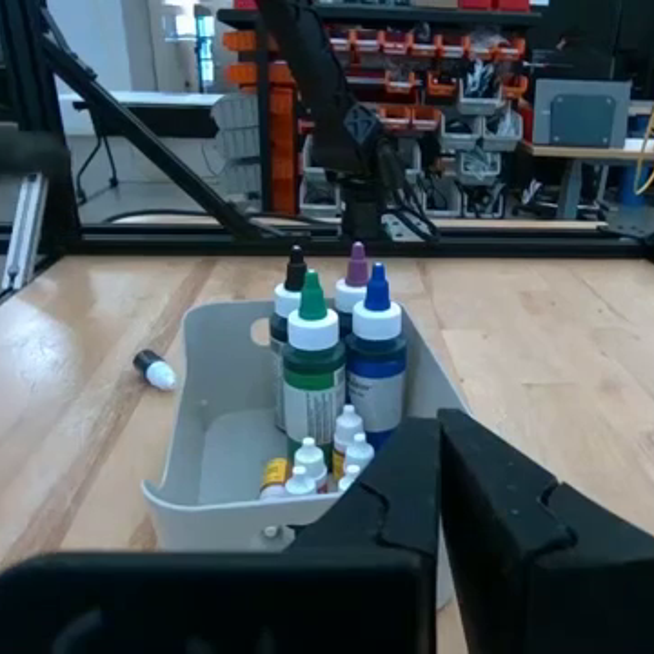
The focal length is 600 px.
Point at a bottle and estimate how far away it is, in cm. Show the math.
Pixel: (378, 346)
Edges: (347, 356), (406, 356)
Span in pixels = 406 − 347 = 59 px
Physical span ≈ 3.3 cm
Distance = focal length × physical span ÷ span in pixels = 600 × 3.3 ÷ 59 = 33.6 cm
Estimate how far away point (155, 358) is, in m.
0.437
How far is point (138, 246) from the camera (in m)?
0.697
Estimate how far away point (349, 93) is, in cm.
62.8
